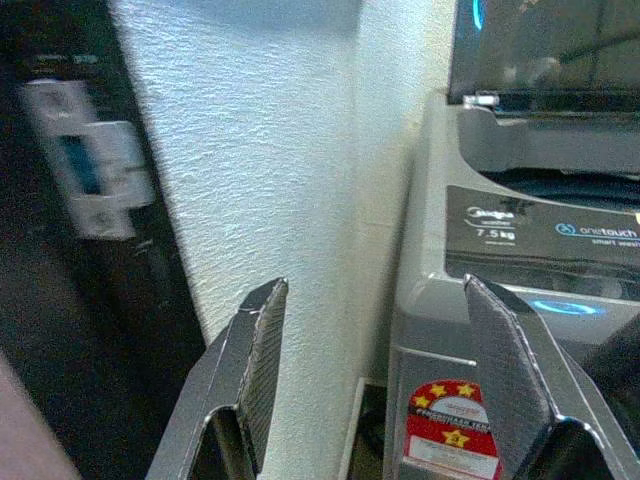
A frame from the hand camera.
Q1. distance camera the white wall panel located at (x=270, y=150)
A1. 33.6cm

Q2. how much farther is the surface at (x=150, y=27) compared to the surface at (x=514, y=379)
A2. 10.5cm

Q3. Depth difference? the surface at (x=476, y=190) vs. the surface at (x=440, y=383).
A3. 4.8cm

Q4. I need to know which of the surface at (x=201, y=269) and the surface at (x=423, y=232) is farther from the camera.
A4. the surface at (x=423, y=232)

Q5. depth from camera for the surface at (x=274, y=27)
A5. 31.7cm

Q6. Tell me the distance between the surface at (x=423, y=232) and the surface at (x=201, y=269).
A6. 15.8cm

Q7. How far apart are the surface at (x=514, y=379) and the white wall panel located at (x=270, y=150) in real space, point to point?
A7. 28.8cm

